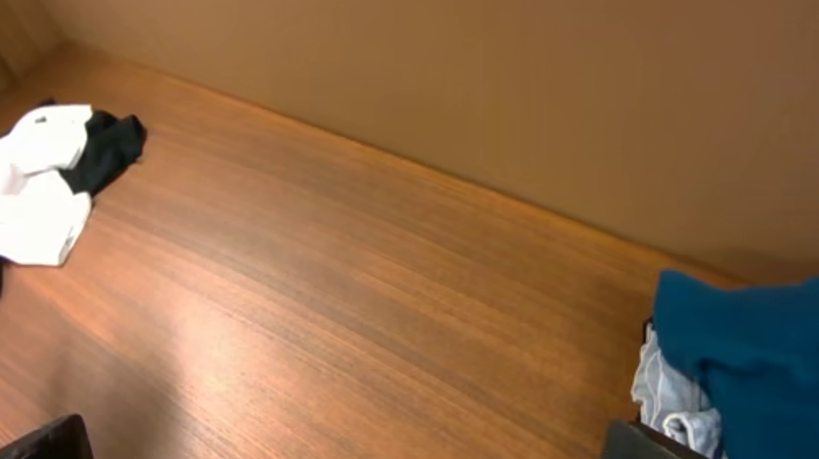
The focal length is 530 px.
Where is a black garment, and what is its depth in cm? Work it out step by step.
Position in the image: (113, 146)
Edge pixels: (68, 183), (135, 116)
Apparent size = √((135 − 68)² + (183 − 116)²) = 95 px
Physical size ≈ 13.0 cm
Distance from the camera = focal length × physical size / apparent size = 530 × 13.0 / 95 = 72.5 cm
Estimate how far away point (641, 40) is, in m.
0.37
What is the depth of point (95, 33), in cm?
88.3
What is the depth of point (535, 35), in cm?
41.9
